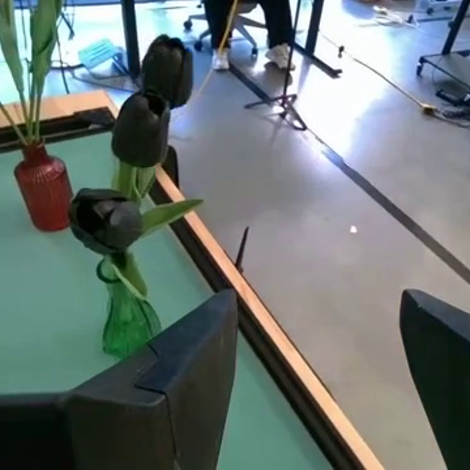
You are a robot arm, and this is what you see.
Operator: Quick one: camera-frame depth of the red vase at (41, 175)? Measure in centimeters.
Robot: 52.0cm
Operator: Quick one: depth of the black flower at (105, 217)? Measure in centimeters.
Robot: 20.0cm
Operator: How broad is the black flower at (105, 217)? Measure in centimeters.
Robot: 3.6cm
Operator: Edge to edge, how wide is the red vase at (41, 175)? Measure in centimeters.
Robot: 5.8cm
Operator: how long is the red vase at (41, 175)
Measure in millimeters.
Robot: 120mm
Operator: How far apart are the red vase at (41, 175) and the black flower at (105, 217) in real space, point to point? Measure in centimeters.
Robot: 39.4cm
